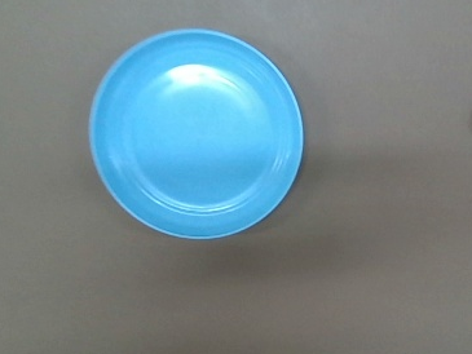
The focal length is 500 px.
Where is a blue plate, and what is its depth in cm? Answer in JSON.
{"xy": [197, 133], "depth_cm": 48.5}
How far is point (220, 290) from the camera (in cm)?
52.5
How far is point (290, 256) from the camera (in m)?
0.521
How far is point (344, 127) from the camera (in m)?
0.495
